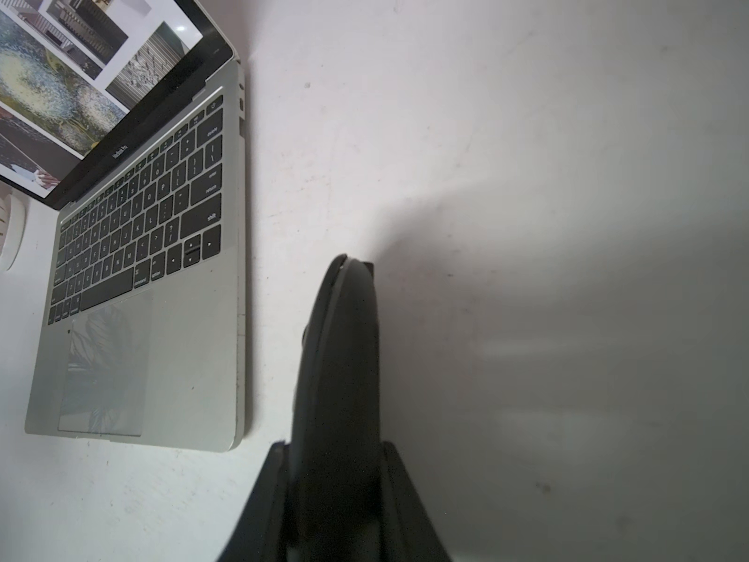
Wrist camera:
Depth-wise, along the approach, the laptop at column 86, row 98 lies in front of the fingers by 20.9 cm.
The left/right displacement of the laptop at column 86, row 98 relative to the tool tip is 19.6 cm to the left.
